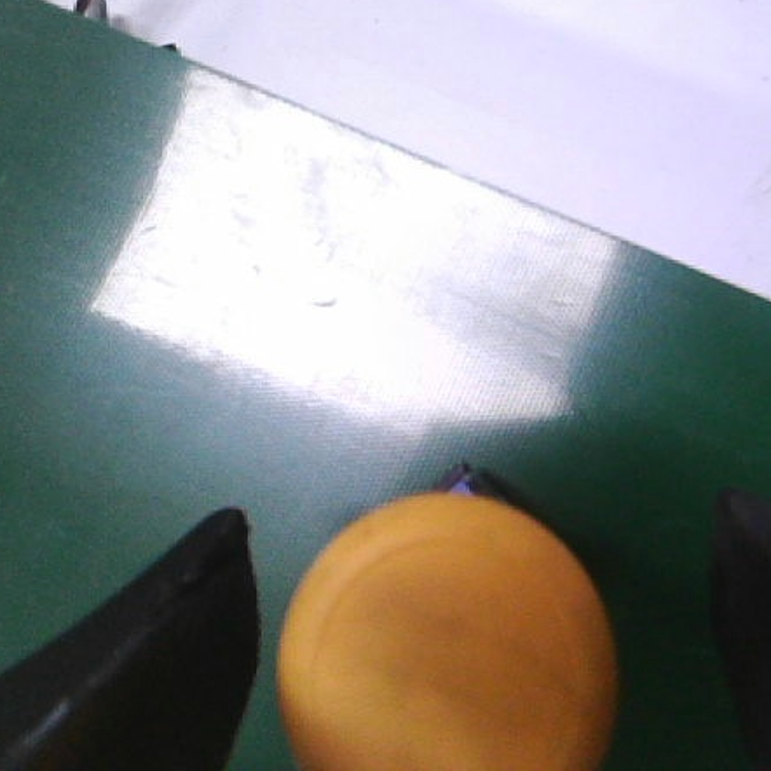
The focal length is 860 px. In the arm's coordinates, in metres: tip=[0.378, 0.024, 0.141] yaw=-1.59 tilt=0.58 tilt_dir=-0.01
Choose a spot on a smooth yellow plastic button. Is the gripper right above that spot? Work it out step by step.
Smooth yellow plastic button: pixel (447, 644)
Spot straight below the gripper: (496, 568)
Gap right in the picture ≈ -0.006 m
Gap up in the picture ≈ -0.008 m
Picture right, in the arm's axes = (cos(yaw), sin(yaw)) = (cos(-1.59), sin(-1.59)) = (-0.019, -1.000)
Picture up, in the arm's axes = (-sin(yaw), cos(yaw)) = (1.000, -0.019)
Move = gap right * picture right + gap up * picture up = -0.006 * (-0.019, -1.000) + (-0.008) * (1.000, -0.019) = (-0.008, 0.006) m
New position = tip + move = (0.378, 0.024) + (-0.008, 0.006) = (0.370, 0.030) m
Length of the move = sqrt((-0.008)^2 + 0.006^2) = 0.010 m
Lined up (within 0.02 m)? 0.010 < 0.02, so yes
